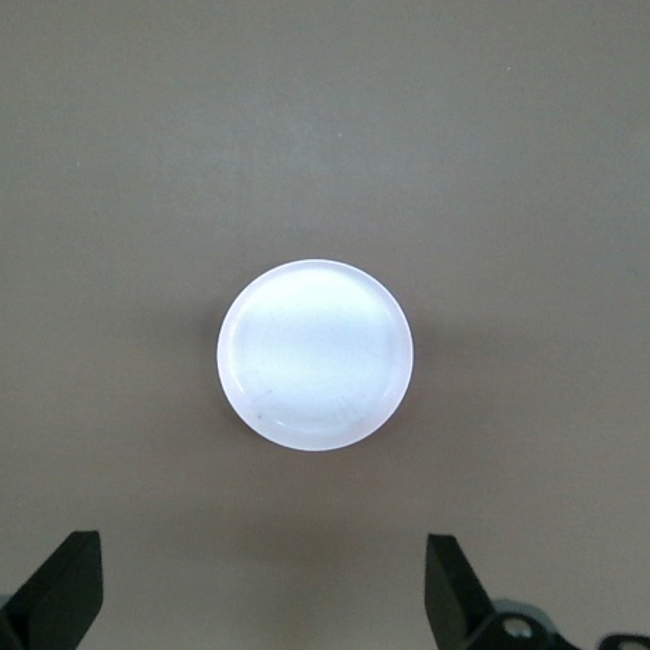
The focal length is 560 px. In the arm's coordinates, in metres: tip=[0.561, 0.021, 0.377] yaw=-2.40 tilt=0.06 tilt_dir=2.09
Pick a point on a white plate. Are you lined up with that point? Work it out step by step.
White plate: pixel (317, 347)
Spot straight below the gripper: (295, 340)
Error right in the image: about 0.020 m
Error up in the image: about -0.006 m
Image right, in the arm's axes = (cos(yaw), sin(yaw)) = (cos(-2.40), sin(-2.40)) = (-0.737, -0.675)
Image up, in the arm's axes = (-sin(yaw), cos(yaw)) = (0.675, -0.737)
Move = error right * image right + error up * image up = 0.020 * (-0.737, -0.675) + (-0.006) * (0.675, -0.737) = (-0.019, -0.009) m
Goal = tip + move = (0.561, 0.021) + (-0.019, -0.009) = (0.542, 0.012) m
Length of the move = sqrt((-0.019)^2 + (-0.009)^2) = 0.021 m
Lined up (within 0.02 m)? 0.021 >= 0.02, so no
